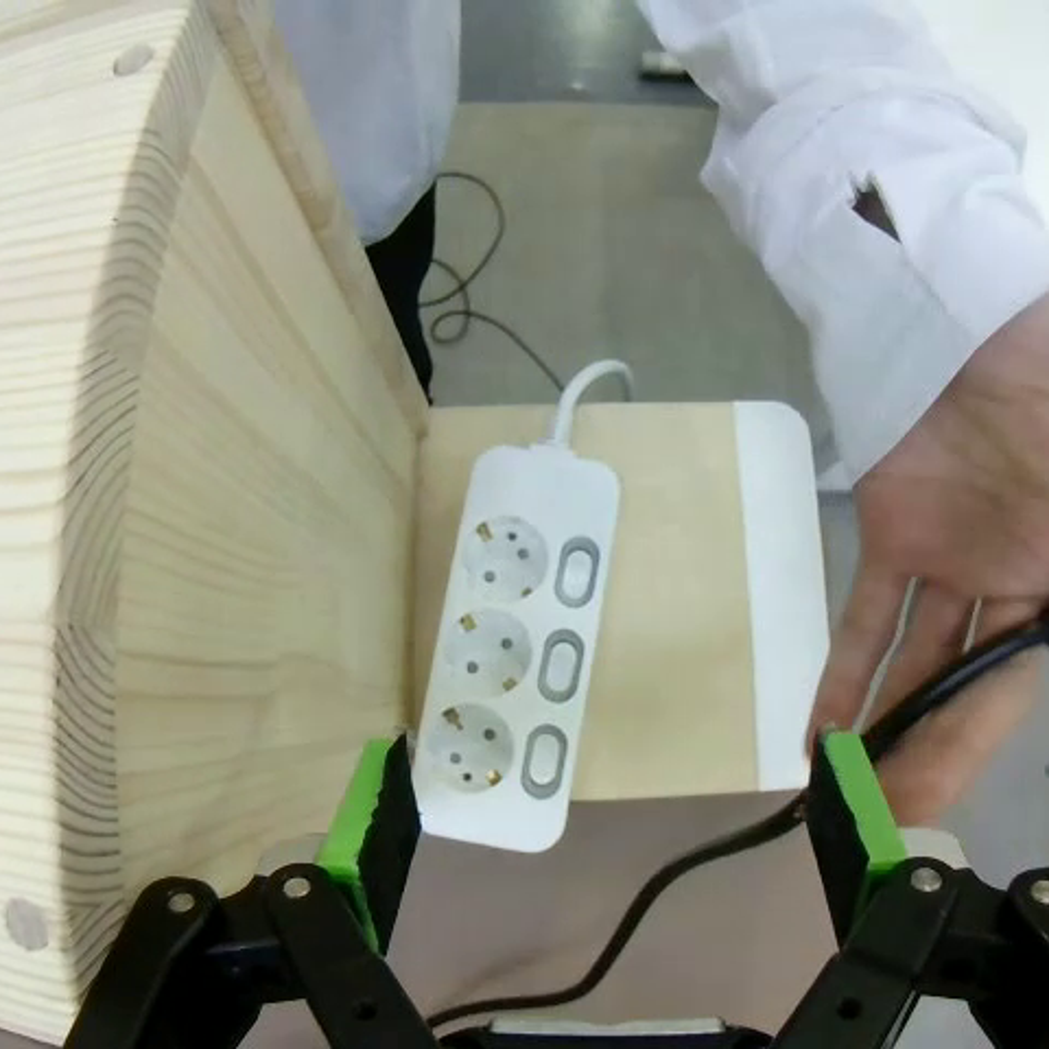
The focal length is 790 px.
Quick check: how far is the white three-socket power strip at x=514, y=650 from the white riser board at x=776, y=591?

134 mm

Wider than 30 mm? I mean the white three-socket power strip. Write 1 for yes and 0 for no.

1

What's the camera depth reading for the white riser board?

382 mm

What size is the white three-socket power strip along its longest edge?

178 mm

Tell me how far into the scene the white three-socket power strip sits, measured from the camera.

336 mm

